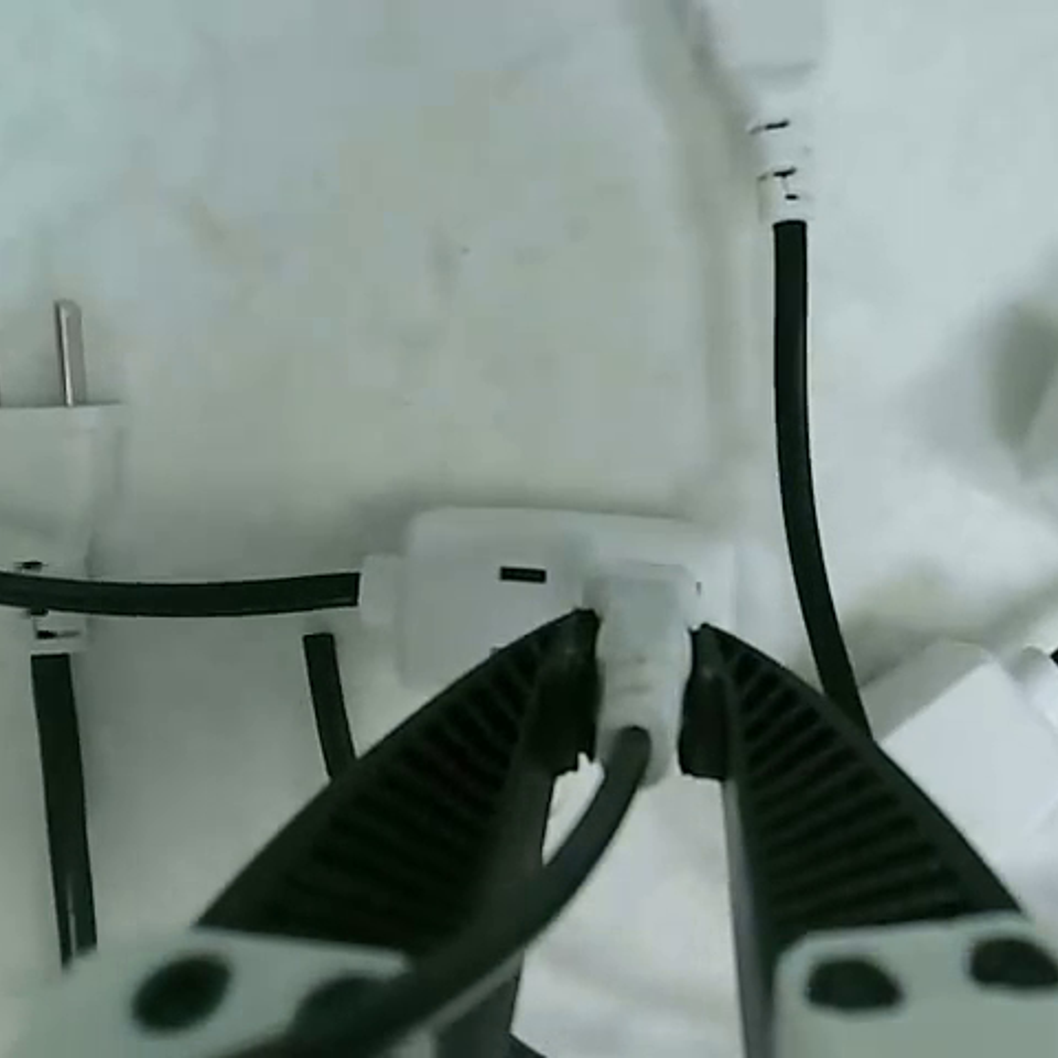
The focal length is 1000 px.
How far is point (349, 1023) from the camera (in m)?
0.069
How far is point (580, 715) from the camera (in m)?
0.126
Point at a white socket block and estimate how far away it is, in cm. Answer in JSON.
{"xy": [481, 583], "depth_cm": 16.3}
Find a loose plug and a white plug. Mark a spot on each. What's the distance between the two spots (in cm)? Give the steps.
Loose plug: pixel (40, 444), depth ≈ 16.1 cm
White plug: pixel (633, 646), depth ≈ 12.8 cm
Offset in the image plane ≈ 10.0 cm
Depth offset = 16.1 - 12.8 = 3.3 cm
Straight-line distance = √(offset in the image plane² + depth offset²) = √(10.0² + 3.3²) = 10.5 cm
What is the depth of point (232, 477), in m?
0.164
